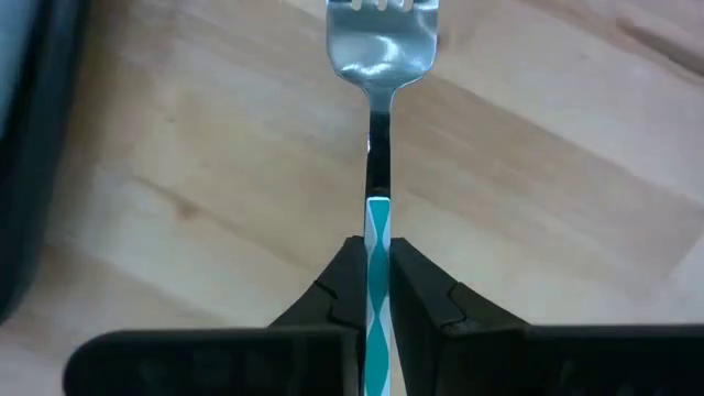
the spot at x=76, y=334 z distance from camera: 7.0 inches.
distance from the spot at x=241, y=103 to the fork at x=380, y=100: 2.7 inches.
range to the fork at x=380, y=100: 3.7 inches.
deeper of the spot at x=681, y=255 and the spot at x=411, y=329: The spot at x=681, y=255.
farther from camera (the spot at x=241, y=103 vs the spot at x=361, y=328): The spot at x=241, y=103.
